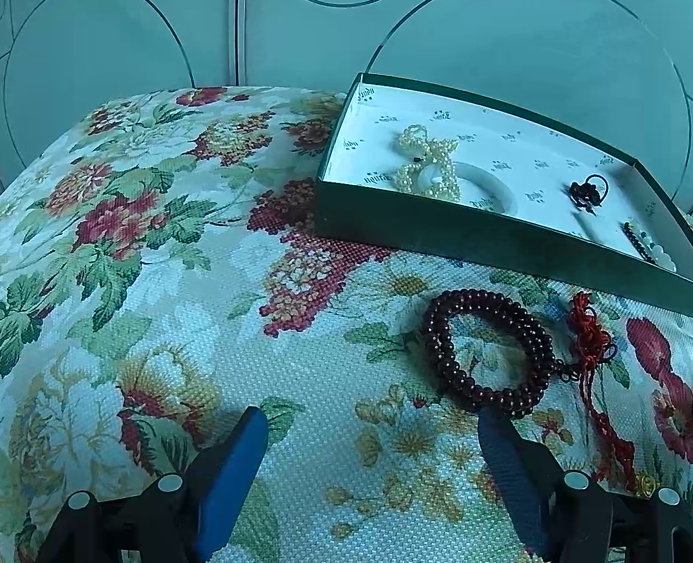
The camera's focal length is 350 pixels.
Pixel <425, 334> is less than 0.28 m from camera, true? Yes
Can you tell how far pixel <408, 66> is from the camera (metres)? I'd say 0.347 m.
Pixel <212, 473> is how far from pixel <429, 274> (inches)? I'd say 5.4 in.
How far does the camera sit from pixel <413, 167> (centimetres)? About 22.4 cm.
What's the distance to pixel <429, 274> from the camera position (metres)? Around 0.176 m.
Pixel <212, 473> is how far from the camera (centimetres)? Approximately 7.5 cm.
